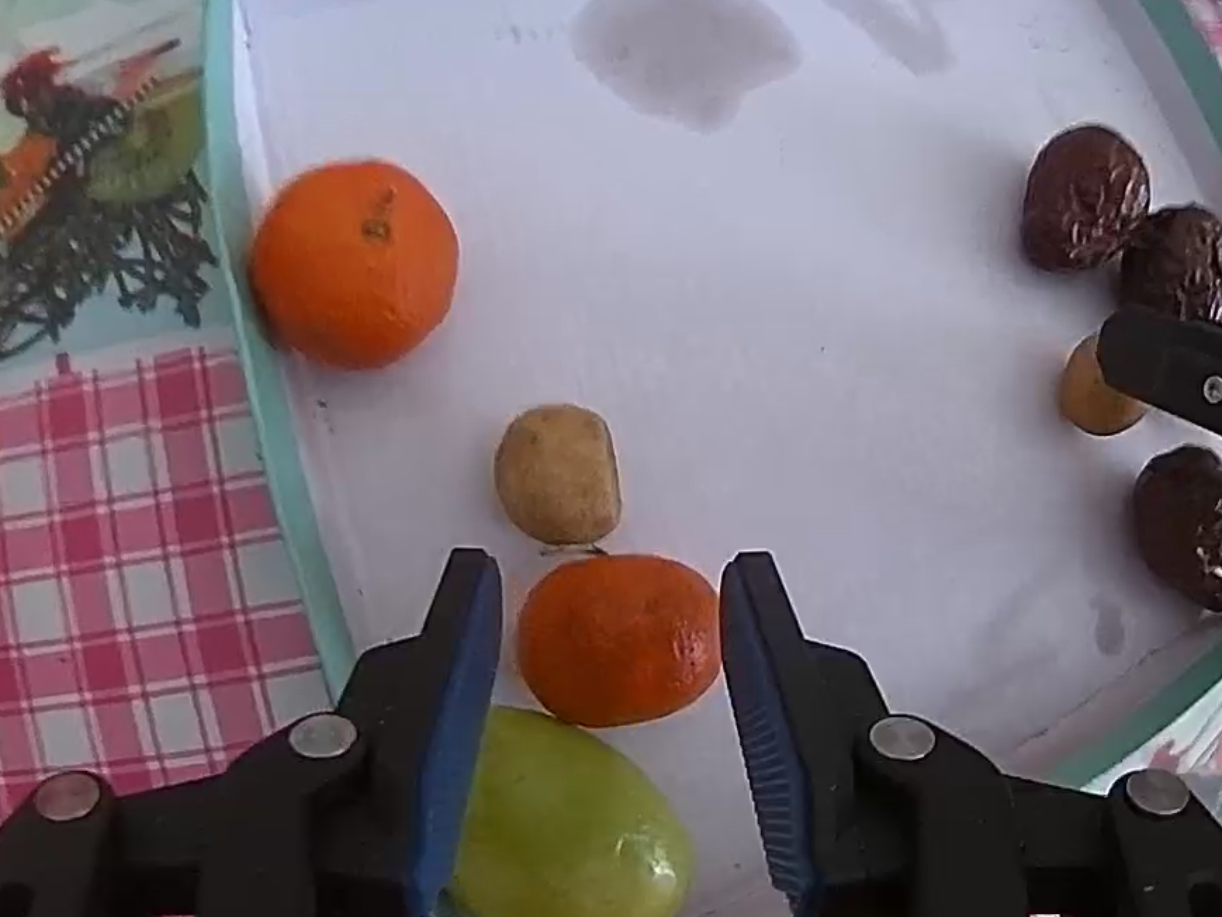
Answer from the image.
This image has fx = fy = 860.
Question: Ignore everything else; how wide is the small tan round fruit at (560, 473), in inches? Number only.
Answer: 0.9

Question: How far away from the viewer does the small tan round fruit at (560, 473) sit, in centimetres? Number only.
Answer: 15.0

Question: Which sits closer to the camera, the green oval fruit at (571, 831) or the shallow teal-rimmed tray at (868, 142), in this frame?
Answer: green oval fruit

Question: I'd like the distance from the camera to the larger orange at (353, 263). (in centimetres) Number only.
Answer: 14.3

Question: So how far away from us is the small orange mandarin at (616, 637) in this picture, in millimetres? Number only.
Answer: 133

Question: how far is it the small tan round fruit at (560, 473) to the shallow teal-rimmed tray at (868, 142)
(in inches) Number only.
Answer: 4.9

